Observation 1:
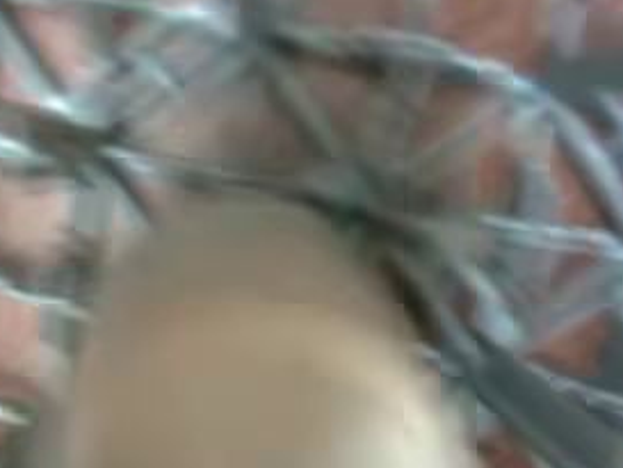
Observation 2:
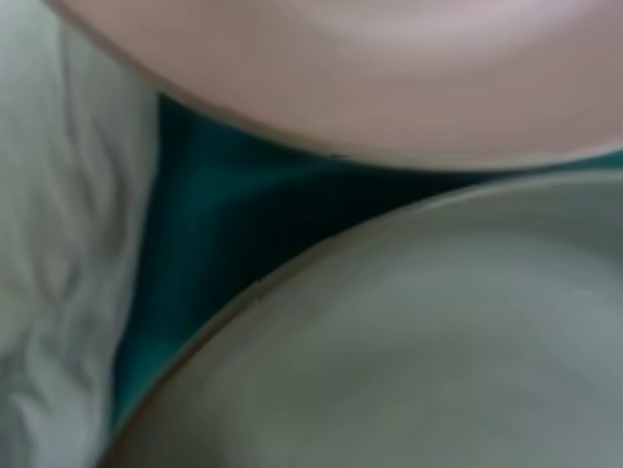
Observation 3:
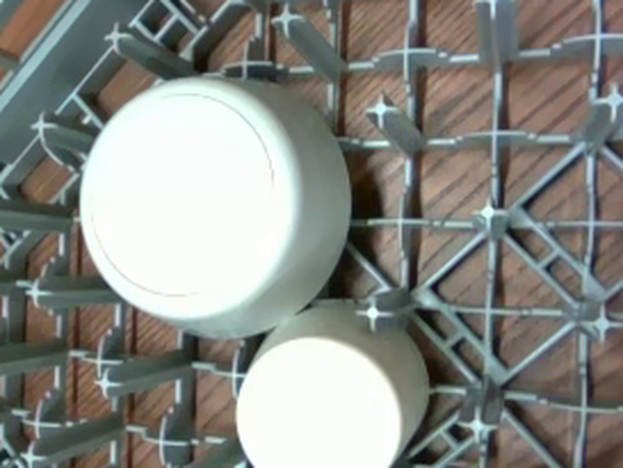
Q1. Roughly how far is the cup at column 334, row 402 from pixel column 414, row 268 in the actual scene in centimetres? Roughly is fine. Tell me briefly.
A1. Just about 11 centimetres.

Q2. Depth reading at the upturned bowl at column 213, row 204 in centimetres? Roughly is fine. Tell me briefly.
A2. 29 centimetres.

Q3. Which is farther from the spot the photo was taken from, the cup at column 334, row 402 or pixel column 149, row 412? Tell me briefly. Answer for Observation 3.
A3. Pixel column 149, row 412, I'd say.

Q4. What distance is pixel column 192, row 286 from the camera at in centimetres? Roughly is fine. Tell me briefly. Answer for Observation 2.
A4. Maybe 12 centimetres.

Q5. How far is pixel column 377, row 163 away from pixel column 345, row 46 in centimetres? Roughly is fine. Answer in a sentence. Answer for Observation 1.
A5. My estimate is 3 centimetres.

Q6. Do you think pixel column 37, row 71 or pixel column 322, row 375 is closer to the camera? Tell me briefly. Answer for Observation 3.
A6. Should be pixel column 322, row 375.

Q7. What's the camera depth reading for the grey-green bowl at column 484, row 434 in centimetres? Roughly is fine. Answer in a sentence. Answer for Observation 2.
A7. The camera is 12 centimetres from the grey-green bowl at column 484, row 434.

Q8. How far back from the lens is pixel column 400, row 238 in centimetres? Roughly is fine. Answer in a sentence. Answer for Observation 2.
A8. Its depth is about 11 centimetres.

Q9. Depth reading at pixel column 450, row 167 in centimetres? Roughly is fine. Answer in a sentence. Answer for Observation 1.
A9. I'd estimate 20 centimetres.

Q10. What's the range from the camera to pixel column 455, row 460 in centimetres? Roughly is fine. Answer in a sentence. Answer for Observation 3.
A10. It's about 34 centimetres away.

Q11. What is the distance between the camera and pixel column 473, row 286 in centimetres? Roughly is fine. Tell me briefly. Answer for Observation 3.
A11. 35 centimetres or so.

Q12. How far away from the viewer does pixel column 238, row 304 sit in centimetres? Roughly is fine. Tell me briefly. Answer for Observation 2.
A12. Depth: 12 centimetres.

